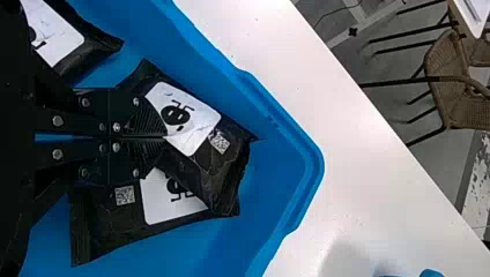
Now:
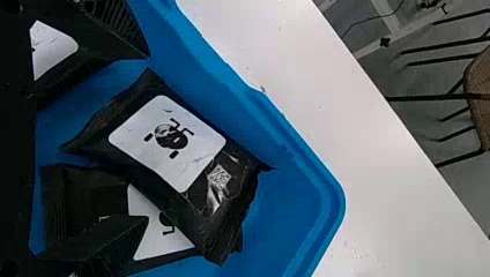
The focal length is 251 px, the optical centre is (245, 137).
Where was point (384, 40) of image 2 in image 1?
[352, 30]
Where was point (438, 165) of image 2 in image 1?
[408, 144]
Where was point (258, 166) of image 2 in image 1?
[249, 137]
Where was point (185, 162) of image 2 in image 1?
[190, 131]
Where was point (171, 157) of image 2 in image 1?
[178, 130]
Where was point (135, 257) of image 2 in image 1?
[148, 222]
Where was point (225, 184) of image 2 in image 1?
[225, 149]
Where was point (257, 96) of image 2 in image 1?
[245, 76]
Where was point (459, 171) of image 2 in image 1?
[426, 148]
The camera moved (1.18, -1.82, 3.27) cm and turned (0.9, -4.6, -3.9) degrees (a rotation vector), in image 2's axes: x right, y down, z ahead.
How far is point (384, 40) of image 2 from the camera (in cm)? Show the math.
Match in image 1: (352, 30)
Lens distortion: small
Without the rotation = (352, 30) rotated by (-0.9, 4.6, 3.9) degrees = (383, 39)
Shift in x = 383 - 384 = -1 px, too small to triangulate
Depth ~ 100.4 cm
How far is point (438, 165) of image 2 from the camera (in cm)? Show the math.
Match in image 1: (408, 144)
Lens distortion: small
Without the rotation = (408, 144) rotated by (-0.9, 4.6, 3.9) degrees = (437, 161)
Shift in y = 161 - 165 = -4 px, too small to triangulate
Depth ~ 135.6 cm
